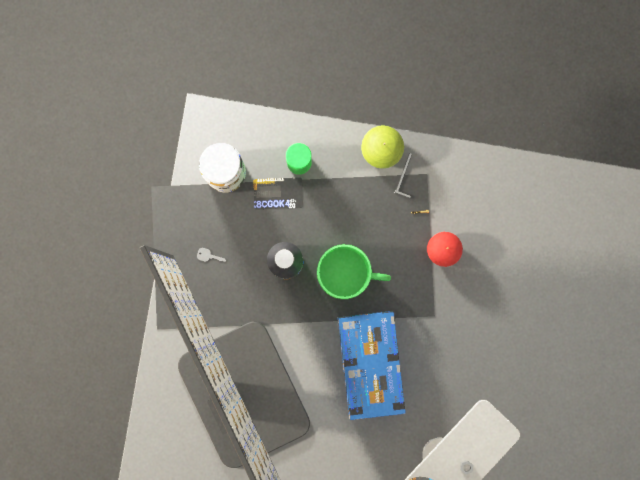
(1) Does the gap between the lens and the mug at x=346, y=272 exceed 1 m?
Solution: yes
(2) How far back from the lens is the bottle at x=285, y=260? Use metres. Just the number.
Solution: 1.79
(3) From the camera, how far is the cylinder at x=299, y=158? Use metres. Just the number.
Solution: 1.87
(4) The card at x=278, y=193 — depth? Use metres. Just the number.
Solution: 1.95
